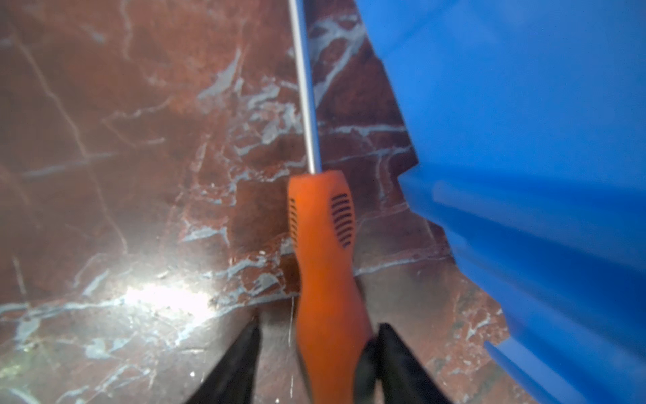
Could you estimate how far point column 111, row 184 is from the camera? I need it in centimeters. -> Roughly 7.6 cm.
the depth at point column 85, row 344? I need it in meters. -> Maybe 0.086 m.
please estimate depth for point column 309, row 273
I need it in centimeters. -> 7.3 cm or so.
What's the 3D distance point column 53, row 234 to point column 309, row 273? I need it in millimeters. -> I'd say 87 mm.
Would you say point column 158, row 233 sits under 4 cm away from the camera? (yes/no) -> No.
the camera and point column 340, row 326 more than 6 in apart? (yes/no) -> No.
